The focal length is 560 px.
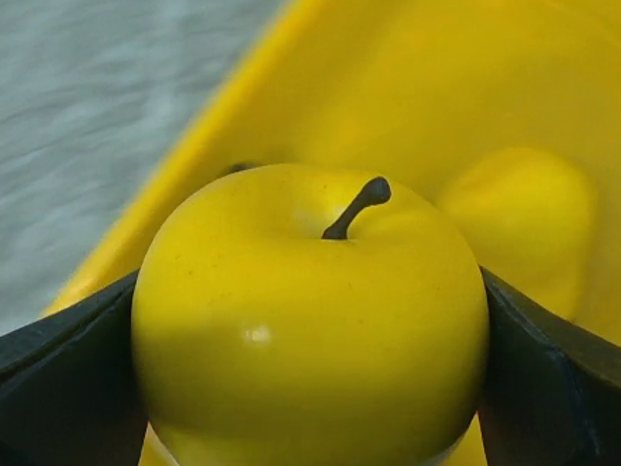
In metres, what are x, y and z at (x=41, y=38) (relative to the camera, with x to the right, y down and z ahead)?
(-0.176, -0.127, 0.363)

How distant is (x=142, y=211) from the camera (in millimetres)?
272

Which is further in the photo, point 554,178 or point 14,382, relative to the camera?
point 554,178

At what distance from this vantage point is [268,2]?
13.66 inches

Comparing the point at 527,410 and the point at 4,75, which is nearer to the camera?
the point at 527,410

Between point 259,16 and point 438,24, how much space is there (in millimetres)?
112

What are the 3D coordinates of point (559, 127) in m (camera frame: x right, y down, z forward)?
(0.144, -0.061, 0.311)

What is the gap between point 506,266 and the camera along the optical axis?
0.889 feet

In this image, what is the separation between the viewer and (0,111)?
0.36 meters

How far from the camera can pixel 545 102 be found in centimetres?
31.4

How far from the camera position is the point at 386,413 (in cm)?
9.8

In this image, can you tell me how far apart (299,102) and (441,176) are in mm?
92

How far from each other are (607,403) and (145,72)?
338 mm

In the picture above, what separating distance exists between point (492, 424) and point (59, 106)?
330 millimetres

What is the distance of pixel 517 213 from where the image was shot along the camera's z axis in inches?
10.69

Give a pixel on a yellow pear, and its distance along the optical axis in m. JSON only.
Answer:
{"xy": [524, 220], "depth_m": 0.270}

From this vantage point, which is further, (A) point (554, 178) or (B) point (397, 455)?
(A) point (554, 178)

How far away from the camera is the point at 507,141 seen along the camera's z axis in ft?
1.03

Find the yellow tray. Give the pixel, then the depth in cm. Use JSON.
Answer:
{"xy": [578, 58], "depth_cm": 31.5}
